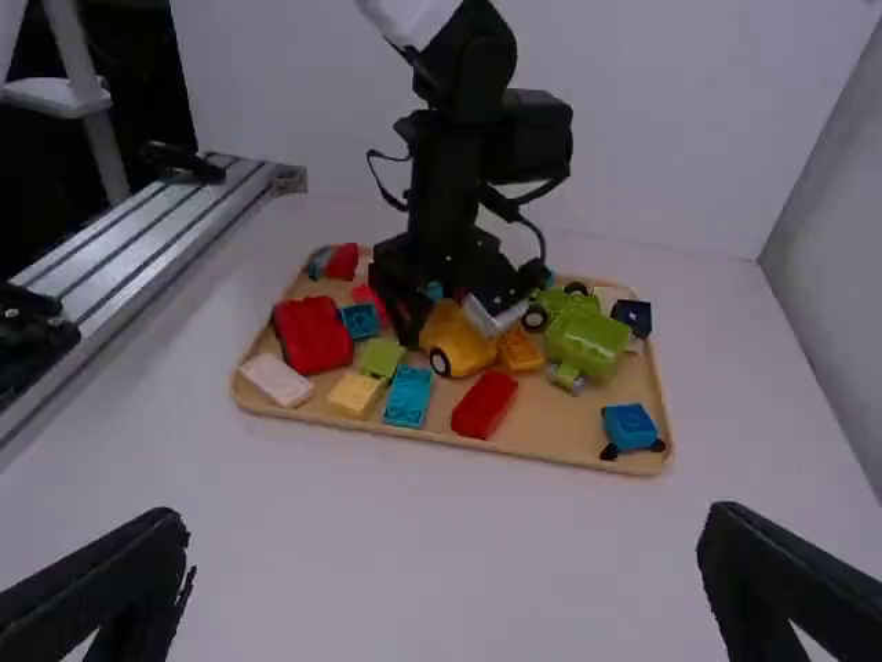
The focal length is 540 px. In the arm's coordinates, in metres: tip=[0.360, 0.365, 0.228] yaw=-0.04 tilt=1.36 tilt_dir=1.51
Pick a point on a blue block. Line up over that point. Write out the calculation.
Blue block: pixel (411, 385)
Going straight down, the gripper lands: below the image
Offset right in the image ≈ -0.007 m
Offset up in the image ≈ 0.284 m
Image right, in the arm's axes = (cos(yaw), sin(yaw)) = (cos(-0.04), sin(-0.04)) = (0.999, -0.040)
Image up, in the arm's axes = (-sin(yaw), cos(yaw)) = (0.040, 0.999)
Move = offset right * image right + offset up * image up = -0.007 * (0.999, -0.040) + 0.284 * (0.040, 0.999) = (0.004, 0.284) m
New position = tip + move = (0.360, 0.365) + (0.004, 0.284) = (0.364, 0.649) m
Length of the move = sqrt(0.004^2 + 0.284^2) = 0.284 m
Lined up to begin with (within 0.02 m)? 0.284 >= 0.02, so no
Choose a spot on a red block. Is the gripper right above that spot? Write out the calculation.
Red block: pixel (485, 406)
Going straight down, the gripper lands: below the image
Offset right in the image ≈ 0.055 m
Offset up in the image ≈ 0.262 m
Image right, in the arm's axes = (cos(yaw), sin(yaw)) = (cos(-0.04), sin(-0.04)) = (0.999, -0.040)
Image up, in the arm's axes = (-sin(yaw), cos(yaw)) = (0.040, 0.999)
Move = offset right * image right + offset up * image up = 0.055 * (0.999, -0.040) + 0.262 * (0.040, 0.999) = (0.065, 0.260) m
New position = tip + move = (0.360, 0.365) + (0.065, 0.260) = (0.425, 0.625) m
Length of the move = sqrt(0.065^2 + 0.260^2) = 0.268 m
Lined up (within 0.02 m)? 0.268 >= 0.02, so no
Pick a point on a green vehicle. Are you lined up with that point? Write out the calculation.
Green vehicle: pixel (586, 341)
Going straight down, the gripper lands: below the image
Offset right in the image ≈ 0.150 m
Offset up in the image ≈ 0.334 m
Image right, in the arm's axes = (cos(yaw), sin(yaw)) = (cos(-0.04), sin(-0.04)) = (0.999, -0.040)
Image up, in the arm's axes = (-sin(yaw), cos(yaw)) = (0.040, 0.999)
Move = offset right * image right + offset up * image up = 0.150 * (0.999, -0.040) + 0.334 * (0.040, 0.999) = (0.163, 0.328) m
New position = tip + move = (0.360, 0.365) + (0.163, 0.328) = (0.523, 0.693) m
Length of the move = sqrt(0.163^2 + 0.328^2) = 0.366 m
Lined up (within 0.02 m)? 0.366 >= 0.02, so no
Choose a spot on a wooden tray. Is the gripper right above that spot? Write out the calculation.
Wooden tray: pixel (553, 426)
Going straight down, the gripper lands: below the image
Offset right in the image ≈ 0.117 m
Offset up in the image ≈ 0.264 m
Image right, in the arm's axes = (cos(yaw), sin(yaw)) = (cos(-0.04), sin(-0.04)) = (0.999, -0.040)
Image up, in the arm's axes = (-sin(yaw), cos(yaw)) = (0.040, 0.999)
Move = offset right * image right + offset up * image up = 0.117 * (0.999, -0.040) + 0.264 * (0.040, 0.999) = (0.127, 0.259) m
New position = tip + move = (0.360, 0.365) + (0.127, 0.259) = (0.487, 0.624) m
Length of the move = sqrt(0.127^2 + 0.259^2) = 0.288 m
Lined up (within 0.02 m)? 0.288 >= 0.02, so no
